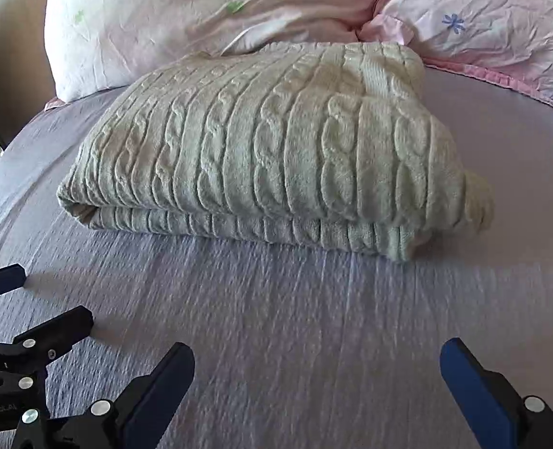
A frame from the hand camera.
The point at (474, 344) is at a depth of 10.0 cm.
The camera is separated from the point at (269, 129) by 11.5 cm.
The camera depth at the point at (362, 408) is 9.5 cm.
In the real scene, the point at (474, 344) and the point at (269, 129) are separated by 12.8 cm, point to point.
The distance separating the point at (494, 303) and the point at (255, 418) is roughly 12.2 cm.
Of the two, the point at (367, 263) and the point at (255, 418), the farther is the point at (367, 263).
In camera coordinates, the point at (434, 294) has a depth of 11.8 cm.
From the viewpoint of this photo, the point at (494, 303) is 10.9 cm away.
